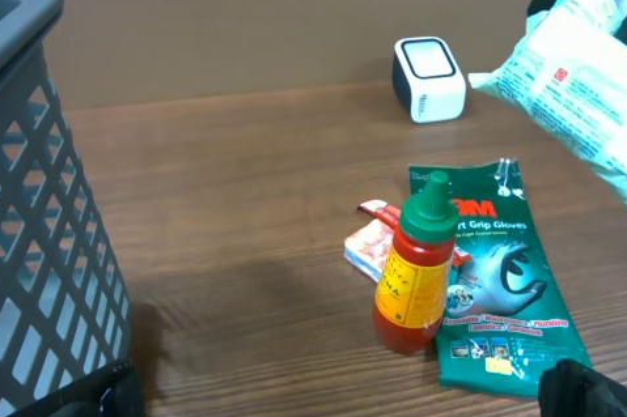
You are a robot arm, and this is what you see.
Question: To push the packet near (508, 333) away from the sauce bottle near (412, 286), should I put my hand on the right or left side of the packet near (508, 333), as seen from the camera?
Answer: left

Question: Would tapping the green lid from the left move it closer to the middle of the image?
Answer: no

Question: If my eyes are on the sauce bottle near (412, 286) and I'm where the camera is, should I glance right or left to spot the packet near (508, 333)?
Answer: right

